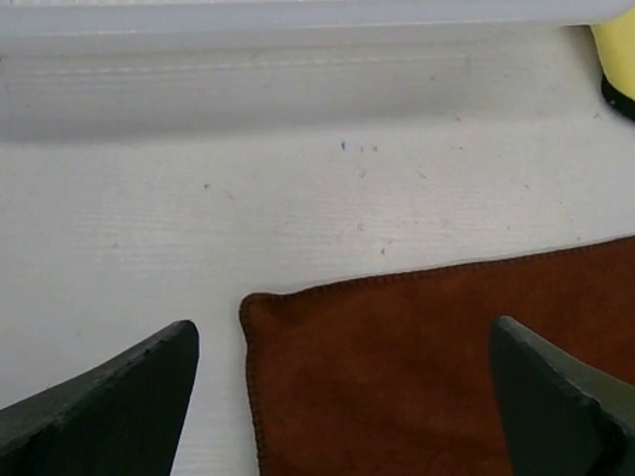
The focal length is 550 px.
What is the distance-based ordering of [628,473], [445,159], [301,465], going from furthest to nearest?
1. [445,159]
2. [301,465]
3. [628,473]

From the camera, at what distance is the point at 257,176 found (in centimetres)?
30.6

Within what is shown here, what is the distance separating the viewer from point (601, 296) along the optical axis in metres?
0.307

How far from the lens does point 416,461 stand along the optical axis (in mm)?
291

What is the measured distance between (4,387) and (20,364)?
0.042ft

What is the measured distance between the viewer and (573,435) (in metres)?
0.086

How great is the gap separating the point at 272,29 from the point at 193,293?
149 mm

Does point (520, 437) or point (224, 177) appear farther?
point (224, 177)

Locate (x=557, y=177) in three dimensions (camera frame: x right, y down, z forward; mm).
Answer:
(143, -36, 317)

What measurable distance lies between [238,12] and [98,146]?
133 millimetres

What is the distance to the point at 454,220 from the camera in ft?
1.019

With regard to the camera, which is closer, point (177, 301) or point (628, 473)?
point (628, 473)

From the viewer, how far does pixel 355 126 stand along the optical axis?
0.312 metres

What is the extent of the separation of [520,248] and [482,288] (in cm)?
3.5

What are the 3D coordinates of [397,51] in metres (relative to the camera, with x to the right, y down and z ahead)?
(0.047, -0.108, 0.317)

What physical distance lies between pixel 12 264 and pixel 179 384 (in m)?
0.200

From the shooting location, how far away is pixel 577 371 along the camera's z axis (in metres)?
0.099

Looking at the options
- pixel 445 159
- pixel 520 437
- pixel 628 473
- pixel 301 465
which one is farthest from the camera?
pixel 445 159

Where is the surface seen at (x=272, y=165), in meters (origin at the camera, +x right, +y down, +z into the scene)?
(-0.024, -0.040, 0.307)

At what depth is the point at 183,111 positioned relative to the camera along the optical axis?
307 mm

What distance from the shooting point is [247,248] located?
302 millimetres

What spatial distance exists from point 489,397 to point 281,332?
120 mm

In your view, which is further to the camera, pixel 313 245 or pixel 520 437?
pixel 313 245
